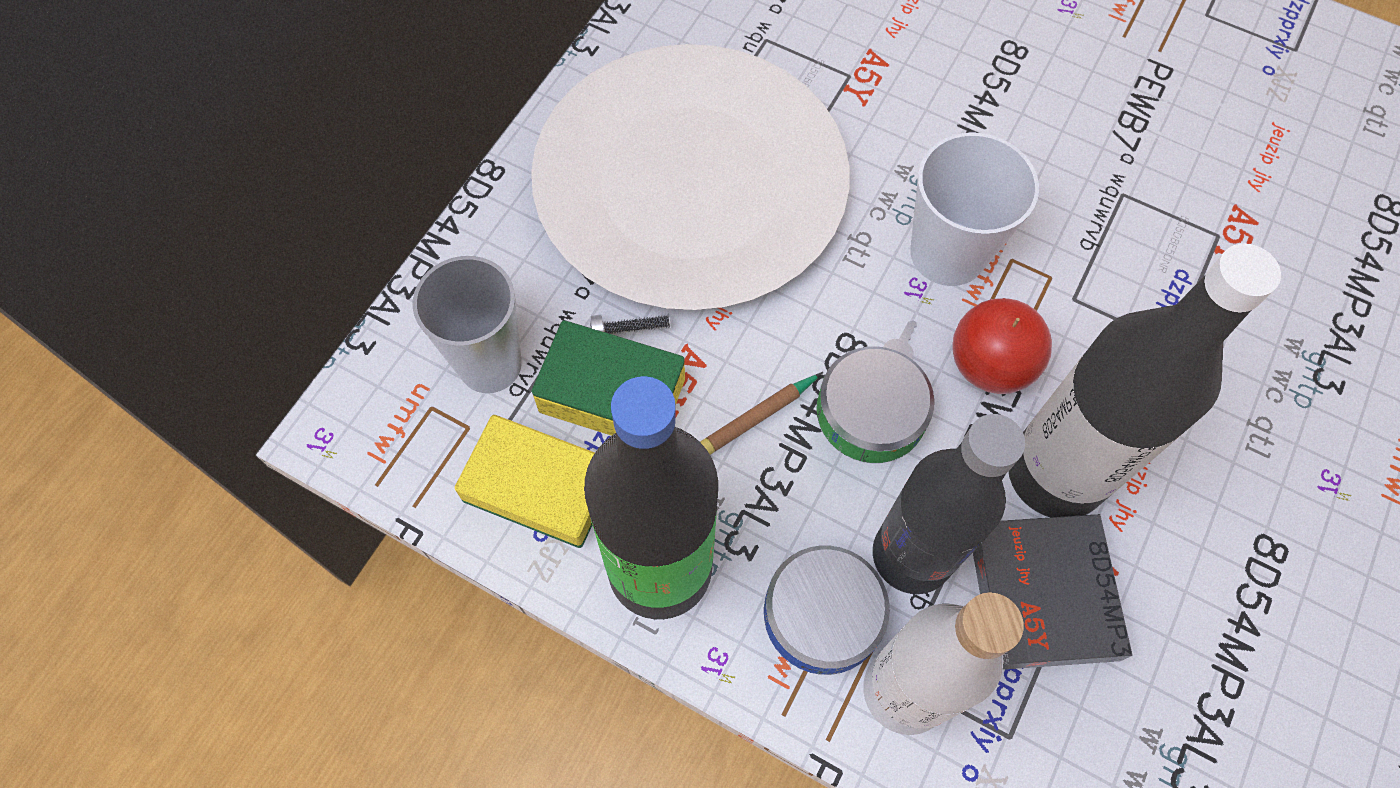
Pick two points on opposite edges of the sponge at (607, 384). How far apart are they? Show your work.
Physical size ≈ 7.1 cm
Endpoints: (594, 429), (622, 338)
Apparent size = √((622 − 594)² + (429 − 338)²) = 95 px
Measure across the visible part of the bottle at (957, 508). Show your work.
Physical size ≈ 5.8 cm
Endpoints: (914, 469), (987, 535)
Apparent size = √((987 − 914)² + (535 − 469)²) = 98 px
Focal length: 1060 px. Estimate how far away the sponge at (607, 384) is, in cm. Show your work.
Distance from the camera = focal length × physical size ÷ apparent size = 1060 × 7.1 ÷ 95 = 79.2 cm
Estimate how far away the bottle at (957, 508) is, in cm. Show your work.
Distance from the camera = focal length × physical size ÷ apparent size = 1060 × 5.8 ÷ 98 = 62.7 cm
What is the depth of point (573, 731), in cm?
144.1
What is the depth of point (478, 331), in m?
0.831
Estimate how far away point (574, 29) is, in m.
1.349
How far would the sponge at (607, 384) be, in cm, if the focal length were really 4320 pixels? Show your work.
Distance from the camera = focal length × physical size ÷ apparent size = 4320 × 7.1 ÷ 95 = 322.9 cm
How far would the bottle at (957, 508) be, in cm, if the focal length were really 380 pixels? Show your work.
Distance from the camera = focal length × physical size ÷ apparent size = 380 × 5.8 ÷ 98 = 22.5 cm
